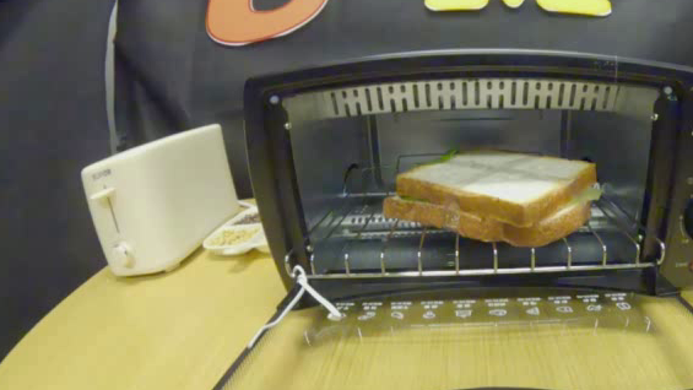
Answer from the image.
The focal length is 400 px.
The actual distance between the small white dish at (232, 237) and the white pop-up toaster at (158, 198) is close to 10.8 centimeters.
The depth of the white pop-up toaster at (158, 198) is 42.2 centimeters.
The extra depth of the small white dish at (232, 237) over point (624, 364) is 30.8 centimeters.
